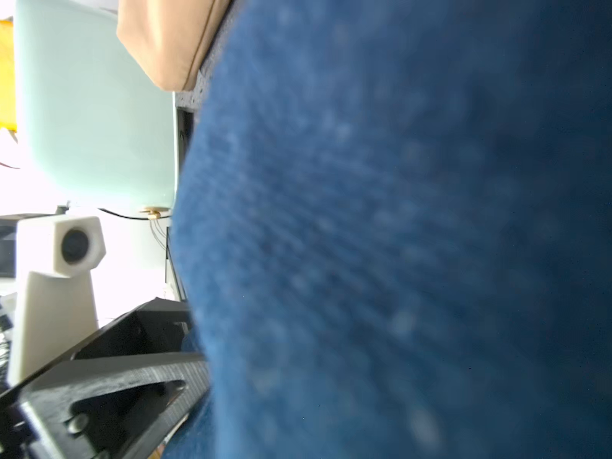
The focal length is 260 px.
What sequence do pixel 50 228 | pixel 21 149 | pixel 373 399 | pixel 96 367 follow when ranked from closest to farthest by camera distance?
1. pixel 373 399
2. pixel 96 367
3. pixel 50 228
4. pixel 21 149

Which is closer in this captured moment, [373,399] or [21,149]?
[373,399]

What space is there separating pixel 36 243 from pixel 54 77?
0.265 m

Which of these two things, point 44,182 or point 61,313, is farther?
point 44,182

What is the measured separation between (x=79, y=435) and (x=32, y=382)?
0.096 ft

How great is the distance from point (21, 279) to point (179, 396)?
3.95 inches

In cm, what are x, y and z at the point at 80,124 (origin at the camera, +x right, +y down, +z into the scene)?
(-26.2, -11.4, 31.3)

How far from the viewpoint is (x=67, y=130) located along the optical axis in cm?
30.8

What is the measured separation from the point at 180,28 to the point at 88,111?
239 millimetres

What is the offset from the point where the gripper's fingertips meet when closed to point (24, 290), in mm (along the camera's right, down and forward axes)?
(-148, -22, 43)

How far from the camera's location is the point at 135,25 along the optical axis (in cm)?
16.2

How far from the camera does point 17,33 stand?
28.9 centimetres

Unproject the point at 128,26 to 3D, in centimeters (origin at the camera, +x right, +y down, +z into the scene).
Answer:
(-10.8, -11.6, 16.3)

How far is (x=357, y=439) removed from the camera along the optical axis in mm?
46

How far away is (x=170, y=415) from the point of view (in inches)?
5.12

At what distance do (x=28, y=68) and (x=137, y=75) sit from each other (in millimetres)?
98

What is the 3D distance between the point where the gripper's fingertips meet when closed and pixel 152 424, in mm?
95

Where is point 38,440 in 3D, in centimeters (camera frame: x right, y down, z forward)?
(-11.7, 8.6, 11.9)

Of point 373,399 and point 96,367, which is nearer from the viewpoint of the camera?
point 373,399

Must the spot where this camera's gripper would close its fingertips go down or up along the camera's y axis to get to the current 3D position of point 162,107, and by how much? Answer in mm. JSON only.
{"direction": "up", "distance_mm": 203}

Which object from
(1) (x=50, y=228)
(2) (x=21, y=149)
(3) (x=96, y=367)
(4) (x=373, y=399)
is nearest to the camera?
(4) (x=373, y=399)

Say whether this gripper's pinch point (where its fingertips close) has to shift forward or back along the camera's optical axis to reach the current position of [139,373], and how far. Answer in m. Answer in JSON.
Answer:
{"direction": "forward", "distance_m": 0.030}

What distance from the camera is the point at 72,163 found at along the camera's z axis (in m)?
0.316

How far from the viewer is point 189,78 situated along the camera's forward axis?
0.599 feet

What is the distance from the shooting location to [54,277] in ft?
0.491

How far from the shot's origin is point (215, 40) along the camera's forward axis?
0.564 feet

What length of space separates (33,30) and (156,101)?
12.0cm
